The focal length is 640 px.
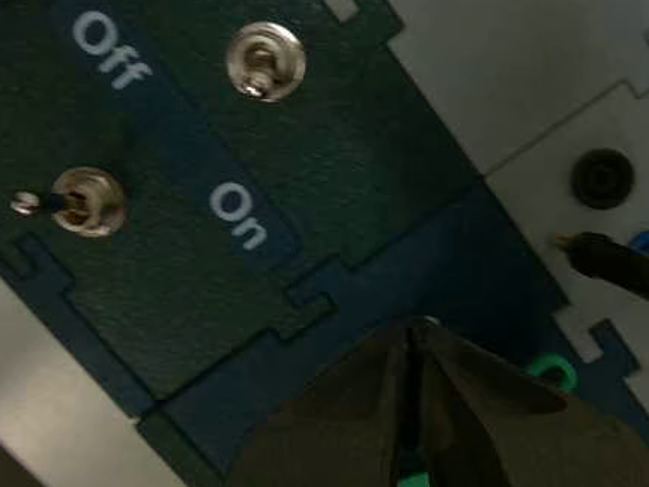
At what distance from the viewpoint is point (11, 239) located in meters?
0.162

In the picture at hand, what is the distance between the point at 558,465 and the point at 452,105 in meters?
0.088

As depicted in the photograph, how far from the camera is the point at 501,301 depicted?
0.152m

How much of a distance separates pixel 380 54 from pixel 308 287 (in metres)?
0.057

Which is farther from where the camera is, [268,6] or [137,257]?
[137,257]

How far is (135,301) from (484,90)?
98mm

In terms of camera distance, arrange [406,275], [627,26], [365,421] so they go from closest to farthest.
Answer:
[365,421], [627,26], [406,275]

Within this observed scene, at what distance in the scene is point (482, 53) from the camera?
136 millimetres

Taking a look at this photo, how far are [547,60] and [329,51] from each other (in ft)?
0.156

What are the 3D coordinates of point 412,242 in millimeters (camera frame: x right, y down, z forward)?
(21, 0, 150)

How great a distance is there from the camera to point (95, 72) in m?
0.147

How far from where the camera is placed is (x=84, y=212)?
15.2 cm

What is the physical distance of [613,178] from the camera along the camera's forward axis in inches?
5.46

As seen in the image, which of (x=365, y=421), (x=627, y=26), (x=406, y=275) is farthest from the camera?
(x=406, y=275)

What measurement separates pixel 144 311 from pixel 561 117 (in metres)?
0.110

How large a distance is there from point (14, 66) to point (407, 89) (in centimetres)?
8.9

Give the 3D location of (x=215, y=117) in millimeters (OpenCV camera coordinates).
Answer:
(-24, -29, 147)

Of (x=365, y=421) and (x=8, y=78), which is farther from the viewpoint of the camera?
(x=8, y=78)

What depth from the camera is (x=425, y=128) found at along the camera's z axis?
142 millimetres

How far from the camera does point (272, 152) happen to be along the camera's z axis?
0.148 meters

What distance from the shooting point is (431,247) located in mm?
150

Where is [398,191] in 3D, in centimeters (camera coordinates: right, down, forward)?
(1.7, -1.2, 14.7)

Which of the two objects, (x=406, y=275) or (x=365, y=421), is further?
(x=406, y=275)
